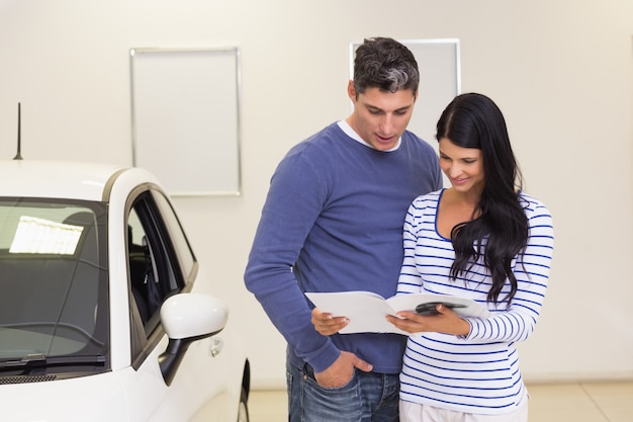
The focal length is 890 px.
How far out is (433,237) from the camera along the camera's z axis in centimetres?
214

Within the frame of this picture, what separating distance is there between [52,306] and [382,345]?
2.69 ft

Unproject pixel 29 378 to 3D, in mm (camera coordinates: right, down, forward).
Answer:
(-589, 345, 1827)

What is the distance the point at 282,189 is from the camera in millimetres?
2168

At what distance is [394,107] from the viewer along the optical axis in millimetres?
2146

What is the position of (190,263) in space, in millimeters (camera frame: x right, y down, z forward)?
(-445, 186, 3141)

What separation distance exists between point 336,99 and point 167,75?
3.30ft

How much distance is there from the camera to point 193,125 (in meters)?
5.24

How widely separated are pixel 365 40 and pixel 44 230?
0.93 metres

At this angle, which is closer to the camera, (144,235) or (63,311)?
(63,311)

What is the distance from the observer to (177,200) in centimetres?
529

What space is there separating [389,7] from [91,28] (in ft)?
5.78

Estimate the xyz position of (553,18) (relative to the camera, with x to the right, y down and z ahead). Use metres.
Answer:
(1.40, -1.14, 5.26)

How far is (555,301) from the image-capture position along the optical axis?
5.37m

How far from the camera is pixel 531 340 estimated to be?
17.7ft

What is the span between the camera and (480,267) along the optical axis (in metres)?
2.08

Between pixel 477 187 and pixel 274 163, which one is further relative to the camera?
pixel 274 163

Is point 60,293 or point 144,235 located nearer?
point 60,293

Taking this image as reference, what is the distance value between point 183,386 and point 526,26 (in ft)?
12.4

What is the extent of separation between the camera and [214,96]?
5230 mm

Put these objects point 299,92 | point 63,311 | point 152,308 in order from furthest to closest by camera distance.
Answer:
point 299,92
point 152,308
point 63,311

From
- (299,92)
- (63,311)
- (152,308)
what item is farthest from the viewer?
(299,92)

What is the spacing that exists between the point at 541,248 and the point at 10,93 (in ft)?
13.2
